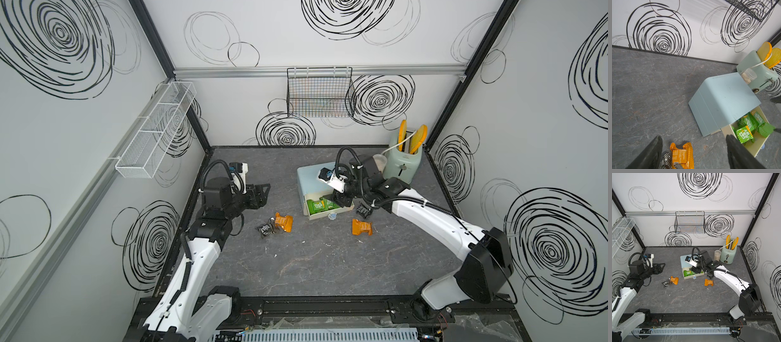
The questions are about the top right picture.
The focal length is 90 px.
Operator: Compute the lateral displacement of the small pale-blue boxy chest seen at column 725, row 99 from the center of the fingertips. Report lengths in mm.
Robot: 85 to the right
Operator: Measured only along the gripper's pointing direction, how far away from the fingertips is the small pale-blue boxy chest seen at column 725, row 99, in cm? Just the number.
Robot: 15.1
